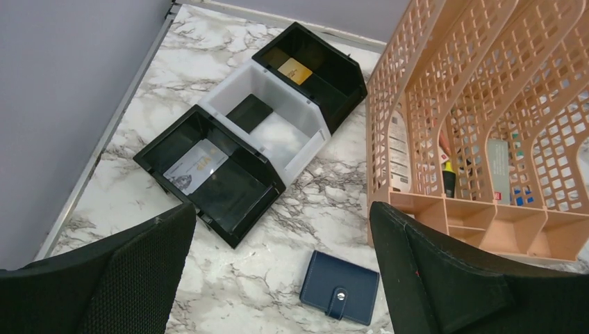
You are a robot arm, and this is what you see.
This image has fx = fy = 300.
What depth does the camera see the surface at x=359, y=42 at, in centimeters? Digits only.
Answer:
64.7
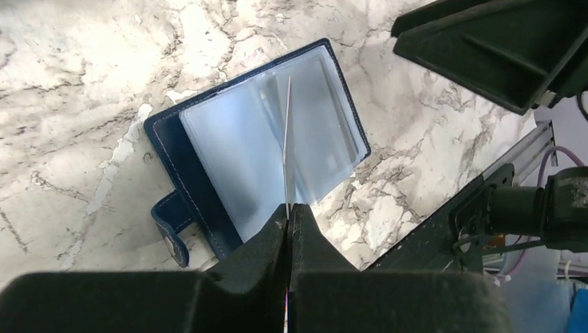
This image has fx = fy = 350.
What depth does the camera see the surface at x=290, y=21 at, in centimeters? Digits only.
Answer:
25.5
